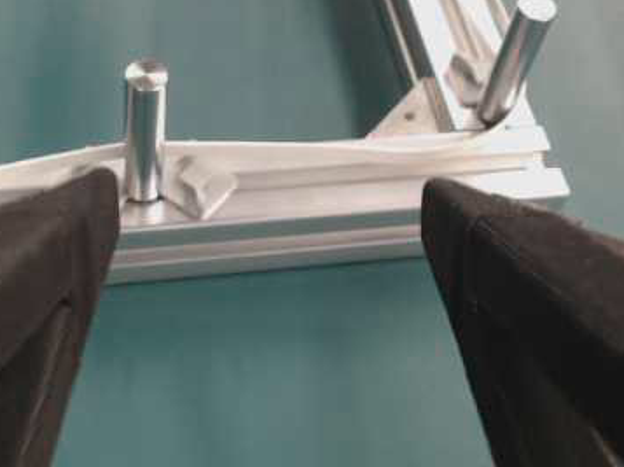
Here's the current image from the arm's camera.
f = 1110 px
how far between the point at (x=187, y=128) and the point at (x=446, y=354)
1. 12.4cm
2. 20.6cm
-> 1
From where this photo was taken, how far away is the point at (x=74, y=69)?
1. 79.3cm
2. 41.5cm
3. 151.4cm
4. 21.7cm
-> 2
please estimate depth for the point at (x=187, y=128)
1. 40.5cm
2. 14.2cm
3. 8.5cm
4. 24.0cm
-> 1
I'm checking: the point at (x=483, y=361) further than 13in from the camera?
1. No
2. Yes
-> 1
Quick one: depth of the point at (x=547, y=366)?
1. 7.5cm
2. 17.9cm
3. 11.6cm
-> 3
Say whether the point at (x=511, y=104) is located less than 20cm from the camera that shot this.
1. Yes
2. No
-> 2
